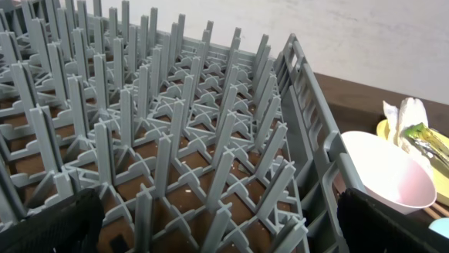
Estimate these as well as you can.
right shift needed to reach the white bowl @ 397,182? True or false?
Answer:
True
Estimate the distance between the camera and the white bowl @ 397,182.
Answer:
32.7 centimetres
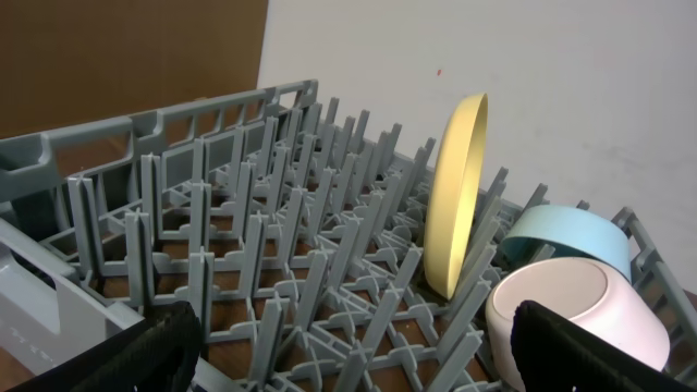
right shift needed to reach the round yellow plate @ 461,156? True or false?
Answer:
True
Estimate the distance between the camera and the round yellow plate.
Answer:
24.4 centimetres
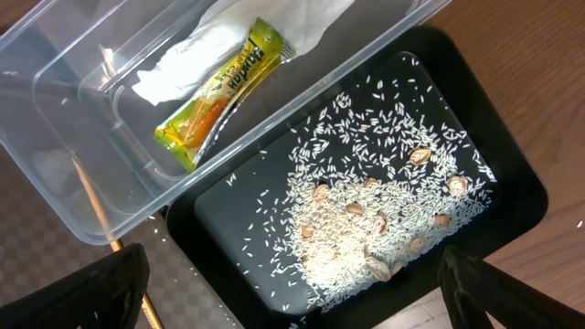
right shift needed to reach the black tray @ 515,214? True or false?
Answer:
True
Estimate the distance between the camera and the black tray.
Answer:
26.0 centimetres
